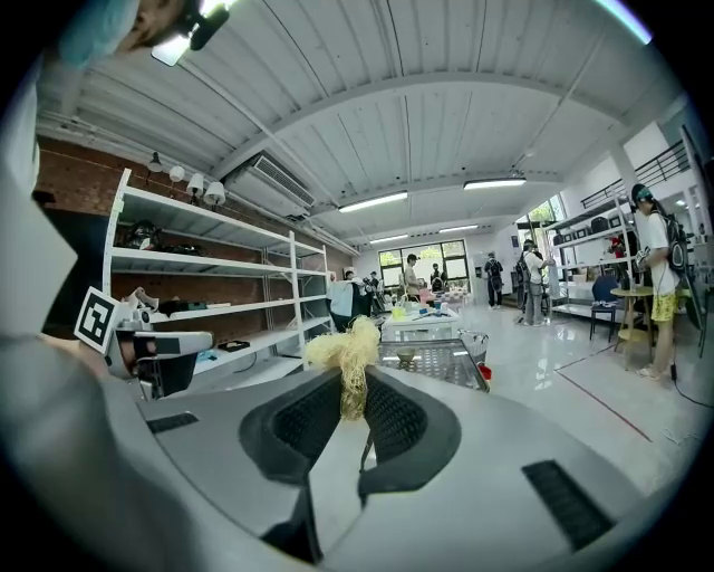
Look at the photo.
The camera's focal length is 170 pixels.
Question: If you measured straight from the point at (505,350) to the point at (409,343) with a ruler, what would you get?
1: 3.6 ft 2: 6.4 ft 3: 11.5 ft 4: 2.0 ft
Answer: 2

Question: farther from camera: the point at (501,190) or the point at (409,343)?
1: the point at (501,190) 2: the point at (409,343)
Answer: 1

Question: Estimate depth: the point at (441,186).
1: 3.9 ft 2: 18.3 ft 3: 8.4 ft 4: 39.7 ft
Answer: 3

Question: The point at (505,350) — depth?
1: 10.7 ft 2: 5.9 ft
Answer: 2

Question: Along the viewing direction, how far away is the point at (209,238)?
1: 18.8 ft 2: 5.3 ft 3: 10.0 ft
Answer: 2

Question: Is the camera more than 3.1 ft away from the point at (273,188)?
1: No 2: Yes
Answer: 2

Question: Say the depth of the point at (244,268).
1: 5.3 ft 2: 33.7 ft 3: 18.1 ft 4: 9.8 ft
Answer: 1

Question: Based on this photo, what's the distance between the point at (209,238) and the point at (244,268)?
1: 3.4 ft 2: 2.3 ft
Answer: 2

